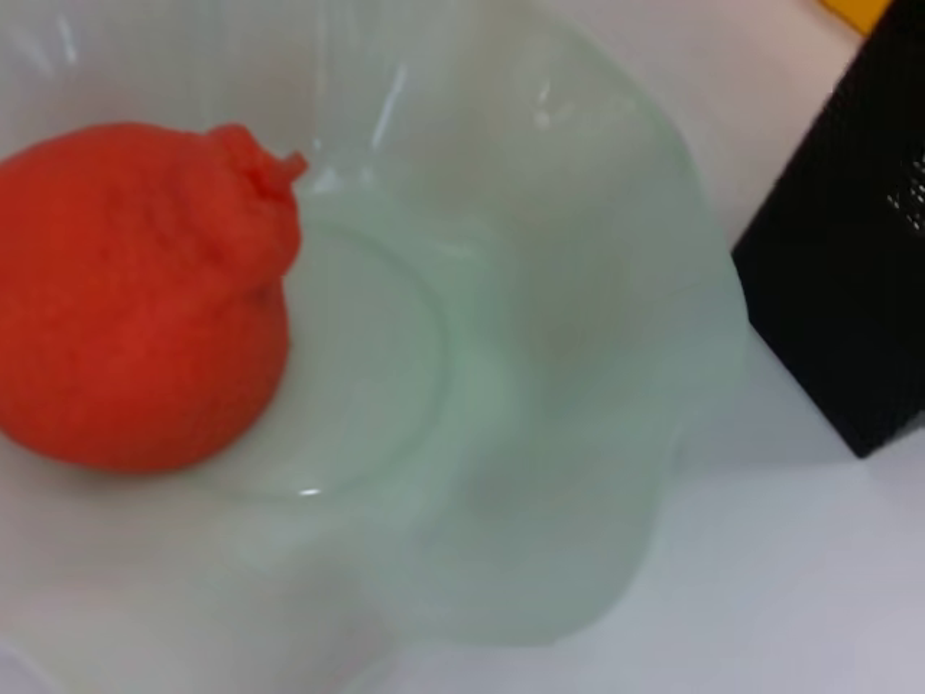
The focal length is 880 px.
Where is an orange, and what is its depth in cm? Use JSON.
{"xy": [138, 295], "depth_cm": 18.7}
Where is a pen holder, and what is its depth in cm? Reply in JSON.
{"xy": [853, 289], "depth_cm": 22.6}
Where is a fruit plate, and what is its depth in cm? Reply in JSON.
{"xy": [681, 289], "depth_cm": 21.9}
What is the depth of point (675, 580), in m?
0.232
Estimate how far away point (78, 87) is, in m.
0.241
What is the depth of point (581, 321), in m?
0.240
